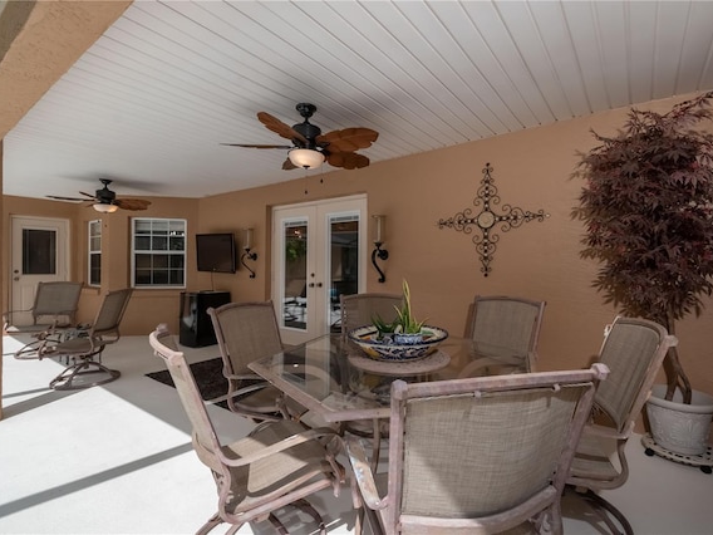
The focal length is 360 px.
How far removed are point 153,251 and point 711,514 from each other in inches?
298

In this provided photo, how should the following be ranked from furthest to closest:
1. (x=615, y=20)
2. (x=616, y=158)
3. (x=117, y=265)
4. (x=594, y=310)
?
1. (x=117, y=265)
2. (x=594, y=310)
3. (x=616, y=158)
4. (x=615, y=20)

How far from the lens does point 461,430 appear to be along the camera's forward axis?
2.96ft

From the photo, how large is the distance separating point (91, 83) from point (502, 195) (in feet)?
10.6

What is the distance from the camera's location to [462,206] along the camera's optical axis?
137 inches

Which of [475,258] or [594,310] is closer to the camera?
[594,310]

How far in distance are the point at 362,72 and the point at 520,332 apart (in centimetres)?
205

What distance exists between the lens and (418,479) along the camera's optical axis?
95 cm

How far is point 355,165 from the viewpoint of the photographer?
2.76m

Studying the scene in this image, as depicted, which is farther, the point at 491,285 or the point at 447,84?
the point at 491,285

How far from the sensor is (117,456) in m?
2.39

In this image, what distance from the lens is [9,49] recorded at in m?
1.66

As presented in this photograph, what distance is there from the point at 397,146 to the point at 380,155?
1.14 ft

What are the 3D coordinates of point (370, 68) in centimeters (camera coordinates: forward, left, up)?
(214, -9, 119)

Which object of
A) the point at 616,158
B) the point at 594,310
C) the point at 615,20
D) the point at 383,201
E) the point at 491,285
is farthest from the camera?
the point at 383,201

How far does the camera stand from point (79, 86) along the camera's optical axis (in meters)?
2.48

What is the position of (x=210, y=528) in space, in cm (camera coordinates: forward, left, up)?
(159, 63, -114)

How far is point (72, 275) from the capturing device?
24.1ft

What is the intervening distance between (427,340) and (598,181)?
1.67 metres

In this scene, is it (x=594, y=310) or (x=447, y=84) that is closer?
(x=447, y=84)

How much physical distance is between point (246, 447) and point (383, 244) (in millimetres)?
2815

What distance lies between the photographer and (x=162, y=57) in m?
2.11

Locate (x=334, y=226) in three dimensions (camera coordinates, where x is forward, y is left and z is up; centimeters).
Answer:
(484, 28, 55)
